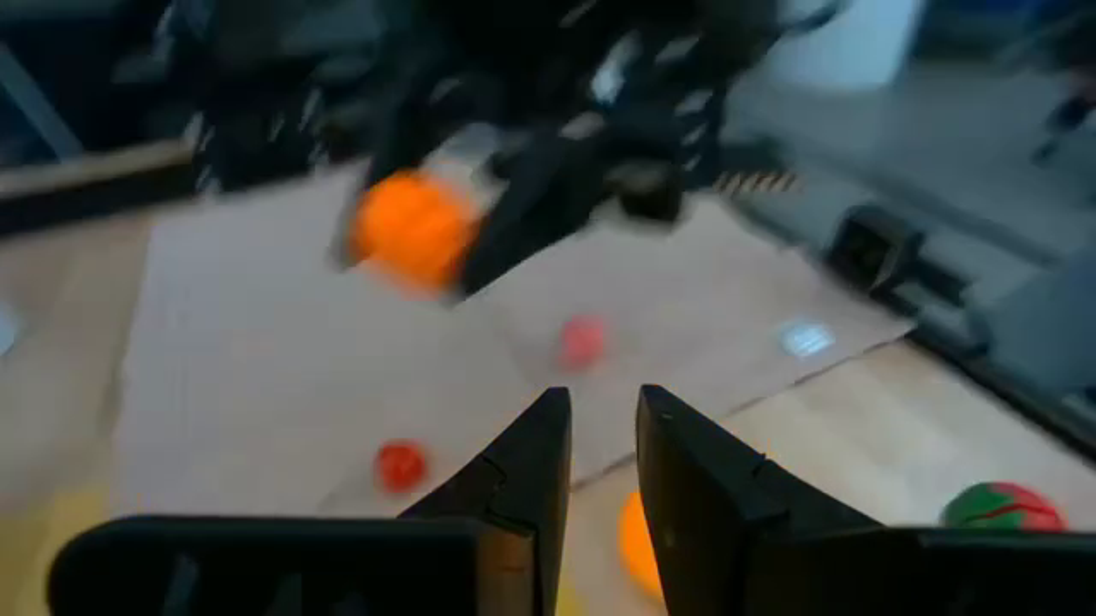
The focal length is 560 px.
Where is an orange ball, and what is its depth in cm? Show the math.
Pixel: (413, 233)
Endpoints: (391, 273), (438, 180)
Size in the image = sqrt((438 - 391)^2 + (273 - 180)^2) = 104 px
Actual size: about 4.4 cm
Distance from the camera = focal length * actual size / size in the image = 560 * 4.4 / 104 = 23.7 cm
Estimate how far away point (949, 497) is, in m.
0.263
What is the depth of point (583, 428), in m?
0.307
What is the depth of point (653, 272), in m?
0.418
